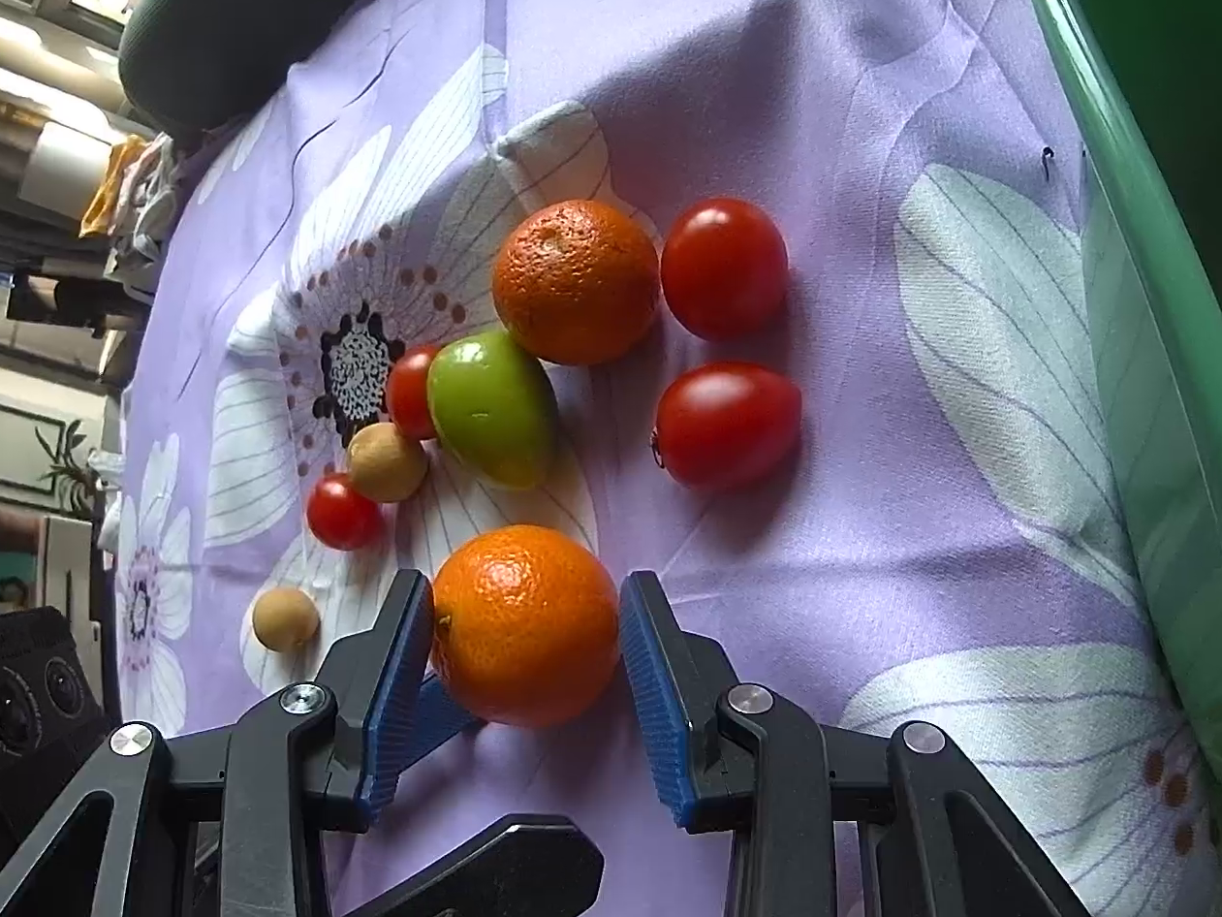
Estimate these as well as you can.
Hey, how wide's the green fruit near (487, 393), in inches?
1.3 inches

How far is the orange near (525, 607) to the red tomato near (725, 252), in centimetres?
8.2 centimetres

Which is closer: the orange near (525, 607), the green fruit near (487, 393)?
the orange

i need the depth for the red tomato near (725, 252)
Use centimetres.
11.5 centimetres

